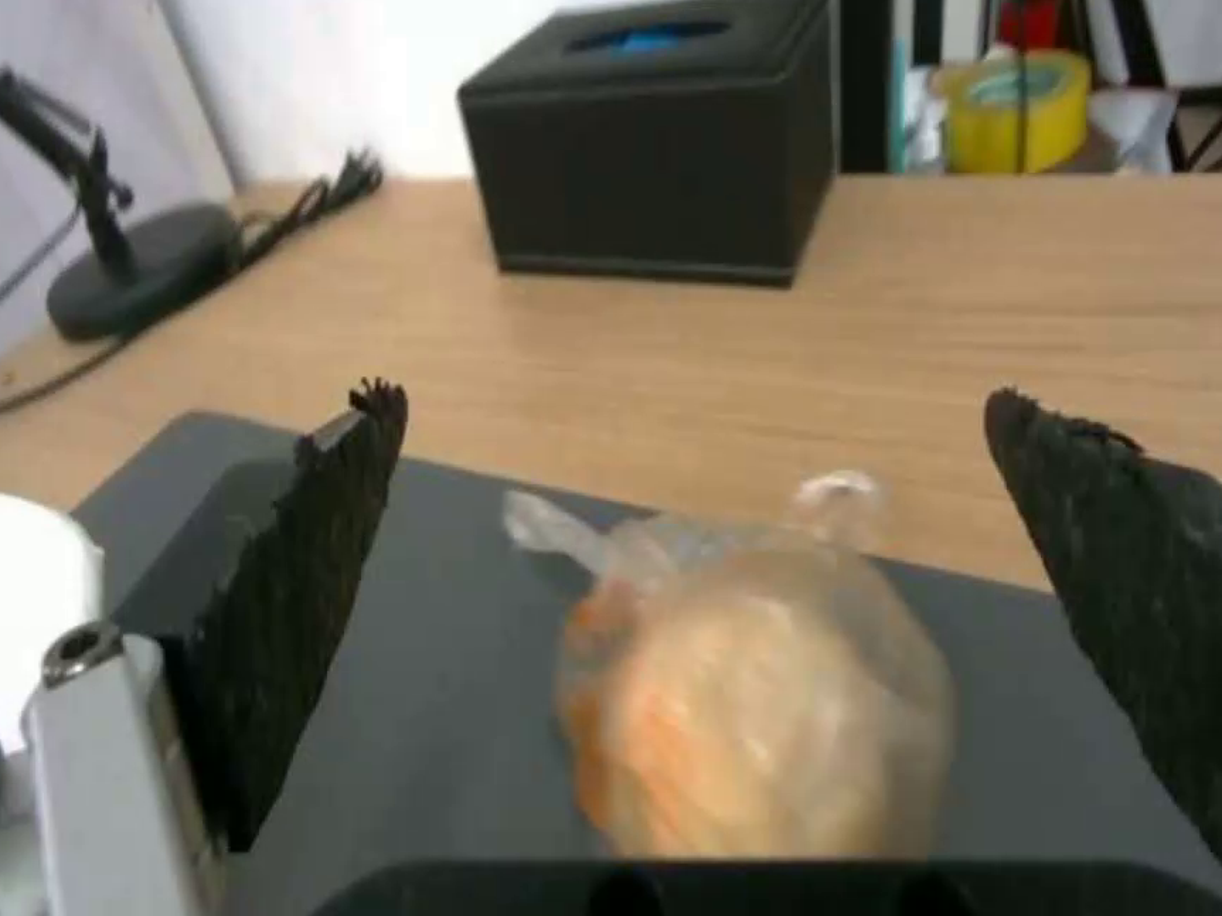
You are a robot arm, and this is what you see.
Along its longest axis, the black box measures 0.228 m.
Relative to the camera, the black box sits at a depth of 0.385 m.
